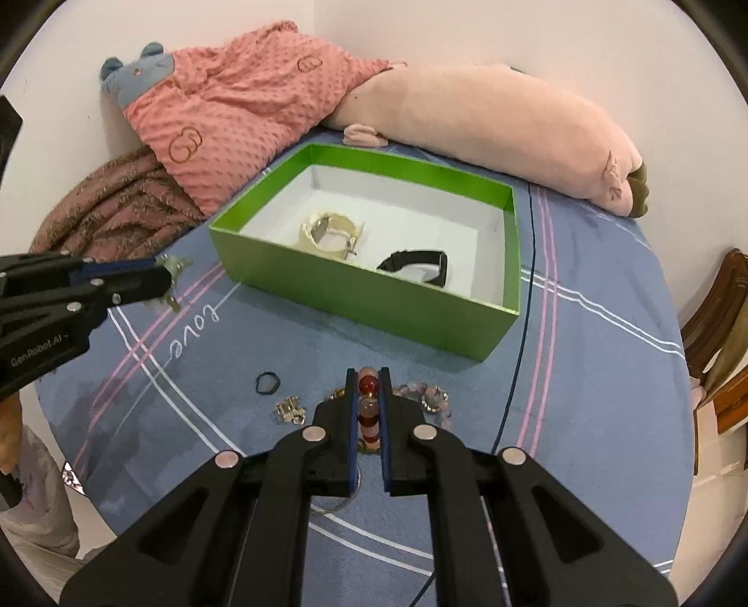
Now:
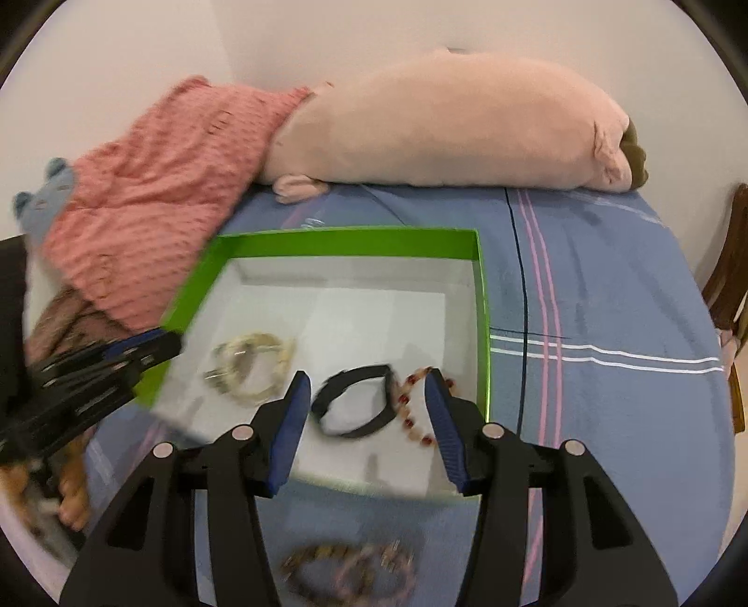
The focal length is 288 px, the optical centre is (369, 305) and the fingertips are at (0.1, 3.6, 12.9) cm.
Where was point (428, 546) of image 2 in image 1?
[459, 394]
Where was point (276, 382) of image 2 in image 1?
[348, 247]
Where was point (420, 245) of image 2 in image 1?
[468, 188]
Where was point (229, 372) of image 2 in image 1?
[308, 232]
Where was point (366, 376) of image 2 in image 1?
[421, 259]
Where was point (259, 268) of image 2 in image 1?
[331, 179]
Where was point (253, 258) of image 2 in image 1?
[331, 168]
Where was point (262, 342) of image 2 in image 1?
[335, 224]
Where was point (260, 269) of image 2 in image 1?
[331, 180]
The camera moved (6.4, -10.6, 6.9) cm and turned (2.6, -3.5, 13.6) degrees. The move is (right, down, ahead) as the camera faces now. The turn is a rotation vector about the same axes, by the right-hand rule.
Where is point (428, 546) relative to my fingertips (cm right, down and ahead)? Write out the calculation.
Match in image 1: (459, 394)
Lens distortion: too large to triangulate
Depth ~ 14.5 cm
Right of the camera ~ 4.2 cm
Down from the camera ~ 16.9 cm
From the fingertips = (right, down, depth) - fingertips = (4.2, 16.9, 14.5) - (0.1, 3.6, 12.9) = (4.1, 13.3, 1.6) cm
Between the fingers? no
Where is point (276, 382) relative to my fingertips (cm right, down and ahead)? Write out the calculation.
Match in image 1: (348, 247)
Lens distortion: small
Corrected for the turn = (348, 247) rotated by (-2.6, 3.5, -13.6) degrees = (354, 265)
Parallax in y = 265 - 382 = -117 px
Pixels from centre = 265 - 305 = -40 px
Depth = (focal length * move down - pixels from centre * move ahead) / parallax = (288 * (-10.6) - (-40) * 6.9) / (-117) = (-3052.8 - (-276)) / (-117) = -2776.8 / (-117) = 23.7 cm
Right of the camera ~ -8.1 cm
Down from the camera ~ 6.8 cm
From the fingertips = (right, down, depth) - fingertips = (-8.1, 6.8, 23.7) - (0.1, 3.6, 12.9) = (-8.2, 3.2, 10.8) cm
Between the fingers? no
